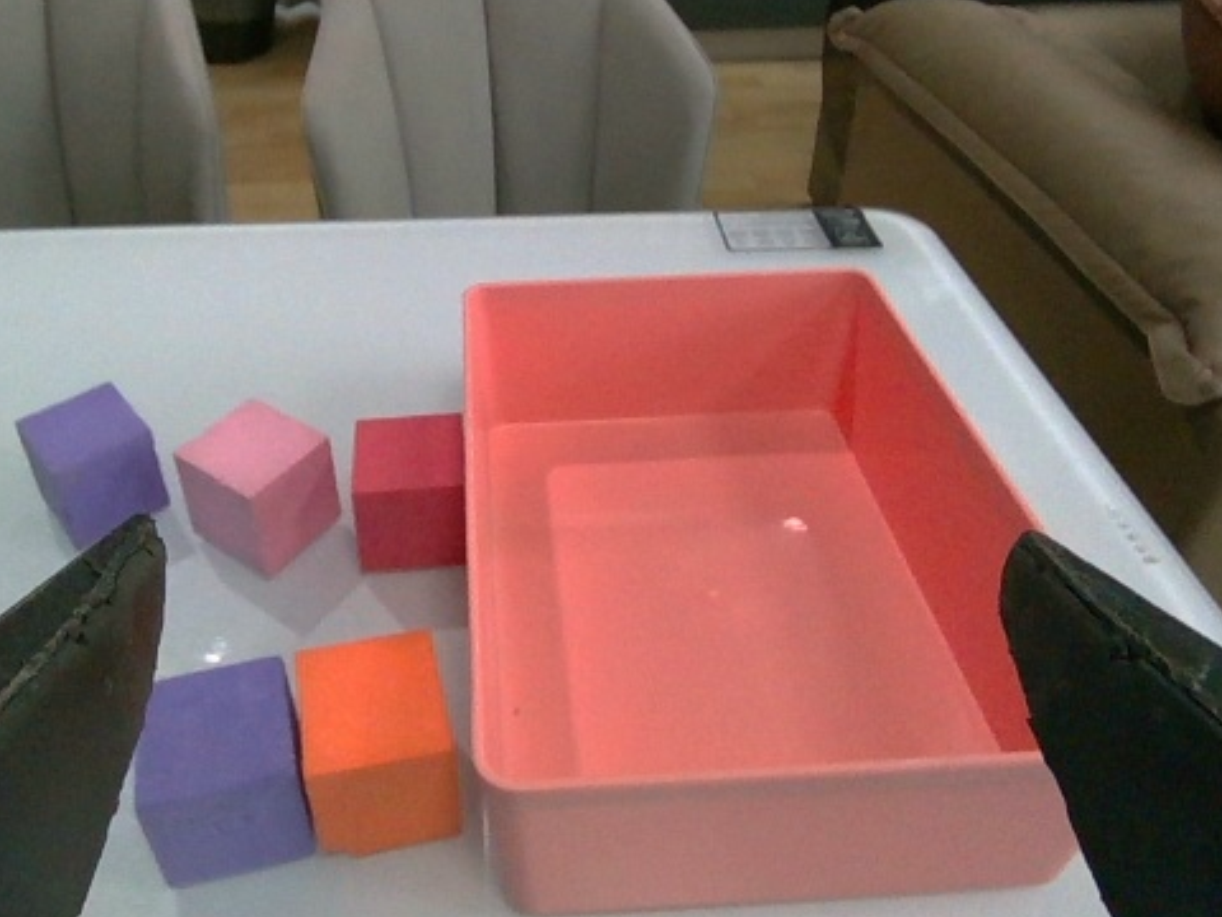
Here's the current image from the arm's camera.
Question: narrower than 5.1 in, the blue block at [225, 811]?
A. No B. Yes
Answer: B. Yes

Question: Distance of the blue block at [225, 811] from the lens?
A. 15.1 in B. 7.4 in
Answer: A. 15.1 in

